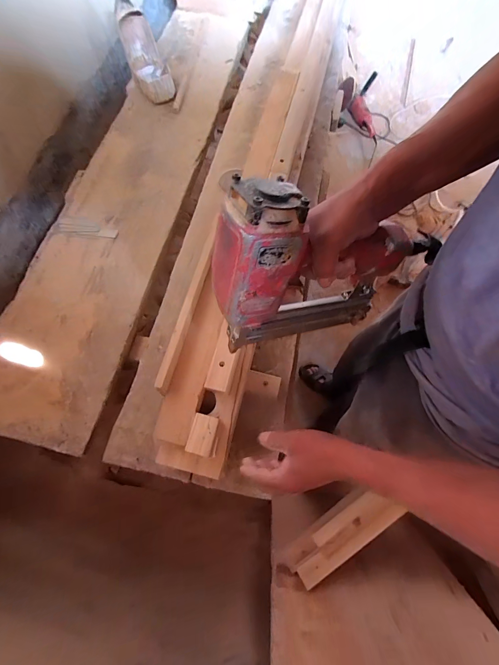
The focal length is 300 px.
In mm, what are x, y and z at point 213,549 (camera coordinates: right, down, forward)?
(-113, 688, 946)

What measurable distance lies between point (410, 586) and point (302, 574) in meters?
0.269

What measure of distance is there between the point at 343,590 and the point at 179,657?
34.4 centimetres

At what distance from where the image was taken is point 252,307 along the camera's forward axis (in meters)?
0.330

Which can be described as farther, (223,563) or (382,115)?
(382,115)

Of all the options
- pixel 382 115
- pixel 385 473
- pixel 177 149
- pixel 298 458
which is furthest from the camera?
pixel 382 115

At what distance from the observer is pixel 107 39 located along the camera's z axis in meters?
1.057

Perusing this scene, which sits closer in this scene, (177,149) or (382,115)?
(177,149)

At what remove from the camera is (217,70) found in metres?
0.996

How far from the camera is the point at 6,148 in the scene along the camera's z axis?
78.2cm

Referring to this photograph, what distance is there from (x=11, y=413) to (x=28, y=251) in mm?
521

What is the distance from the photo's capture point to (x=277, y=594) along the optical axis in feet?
1.902

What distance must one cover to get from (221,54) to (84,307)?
38.69 inches

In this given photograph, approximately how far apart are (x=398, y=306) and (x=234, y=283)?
15.85 inches

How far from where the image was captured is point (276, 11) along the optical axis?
41.27 inches

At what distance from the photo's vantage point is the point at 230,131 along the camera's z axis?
0.882 meters

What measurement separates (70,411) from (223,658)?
58.6 centimetres

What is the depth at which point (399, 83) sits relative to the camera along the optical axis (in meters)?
1.877

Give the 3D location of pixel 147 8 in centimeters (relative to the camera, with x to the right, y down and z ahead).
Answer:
(-36.8, -116.7, 107.6)

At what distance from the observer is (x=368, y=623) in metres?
0.558

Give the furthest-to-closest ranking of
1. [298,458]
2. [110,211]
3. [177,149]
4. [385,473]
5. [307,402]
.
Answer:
1. [307,402]
2. [177,149]
3. [110,211]
4. [298,458]
5. [385,473]

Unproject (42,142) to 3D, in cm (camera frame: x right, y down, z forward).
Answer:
(-58.2, -53.5, 84.0)

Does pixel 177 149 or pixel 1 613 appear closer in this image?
pixel 1 613
